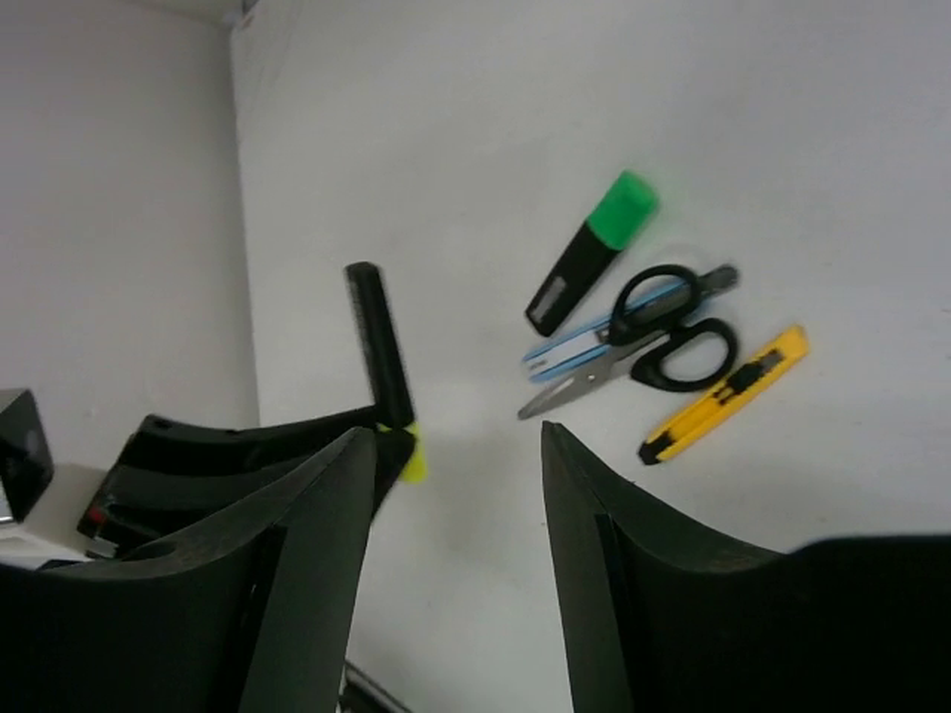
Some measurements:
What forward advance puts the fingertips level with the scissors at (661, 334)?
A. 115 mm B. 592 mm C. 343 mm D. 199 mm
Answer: A
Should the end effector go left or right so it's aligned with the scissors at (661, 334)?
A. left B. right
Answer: B
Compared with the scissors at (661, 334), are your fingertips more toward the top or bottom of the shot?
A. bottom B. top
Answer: A
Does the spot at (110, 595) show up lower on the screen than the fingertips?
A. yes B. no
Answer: A
